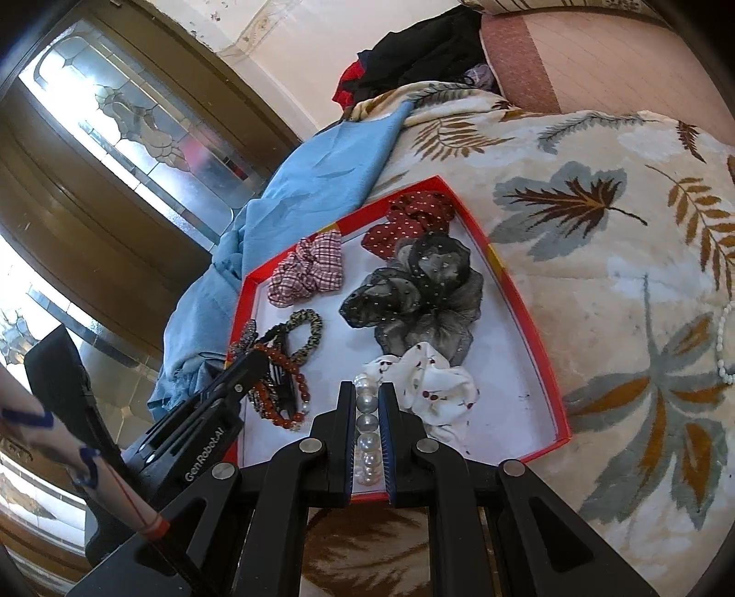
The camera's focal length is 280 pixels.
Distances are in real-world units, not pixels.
straight-line distance the spot at (x=372, y=96) to the spot at (x=461, y=307): 62.3 cm
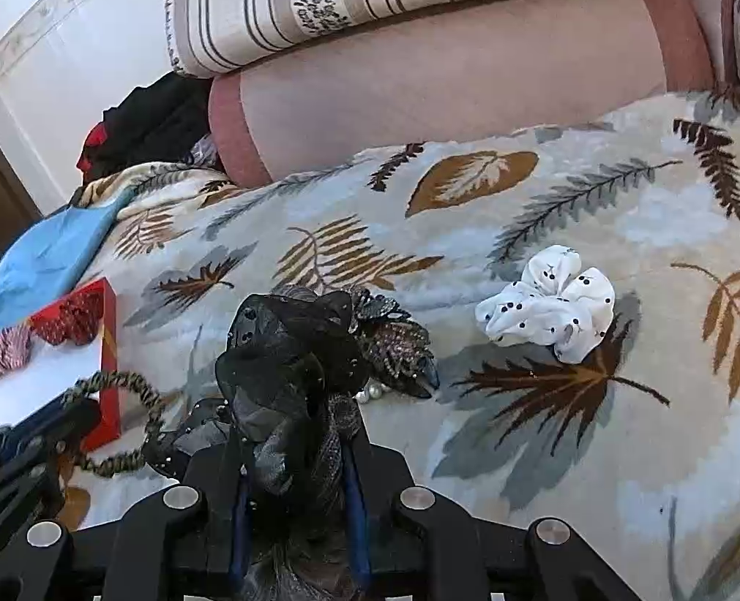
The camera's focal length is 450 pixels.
straight-line distance the spot at (x=186, y=281) to the spot at (x=342, y=243): 18.9 cm
